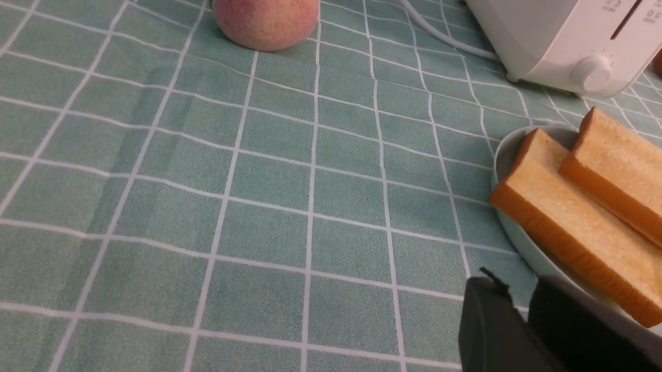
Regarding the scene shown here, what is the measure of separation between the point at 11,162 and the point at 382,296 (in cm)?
18.1

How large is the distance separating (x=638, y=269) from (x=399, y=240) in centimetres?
13.7

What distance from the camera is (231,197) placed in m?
0.240

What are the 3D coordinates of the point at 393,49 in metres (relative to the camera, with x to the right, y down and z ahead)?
(0.053, -0.127, 0.417)

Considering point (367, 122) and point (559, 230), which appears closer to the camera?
point (559, 230)

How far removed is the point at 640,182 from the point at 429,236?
149mm

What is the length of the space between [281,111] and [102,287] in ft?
0.522

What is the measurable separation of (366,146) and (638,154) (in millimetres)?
196

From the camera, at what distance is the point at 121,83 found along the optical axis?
26.4 cm

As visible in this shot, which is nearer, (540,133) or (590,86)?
(540,133)

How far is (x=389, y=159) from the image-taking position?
1.026 ft

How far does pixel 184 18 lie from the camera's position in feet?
1.083

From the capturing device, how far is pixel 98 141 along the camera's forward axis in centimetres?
23.2

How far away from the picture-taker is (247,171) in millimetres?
256

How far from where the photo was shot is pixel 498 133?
37.4 cm

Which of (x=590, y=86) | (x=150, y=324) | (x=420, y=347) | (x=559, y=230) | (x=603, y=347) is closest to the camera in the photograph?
(x=603, y=347)

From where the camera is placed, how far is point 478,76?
427mm

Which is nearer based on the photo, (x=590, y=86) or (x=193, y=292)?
(x=193, y=292)

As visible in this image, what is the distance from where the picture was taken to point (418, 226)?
0.281 metres

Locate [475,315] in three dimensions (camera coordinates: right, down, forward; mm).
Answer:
(31, 27, 102)

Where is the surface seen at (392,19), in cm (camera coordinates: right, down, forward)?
(5.6, -16.6, 45.1)

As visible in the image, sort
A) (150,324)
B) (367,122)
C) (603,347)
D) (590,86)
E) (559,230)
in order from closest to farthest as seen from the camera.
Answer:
(603,347) → (150,324) → (559,230) → (367,122) → (590,86)

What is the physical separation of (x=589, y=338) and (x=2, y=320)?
18.1 centimetres
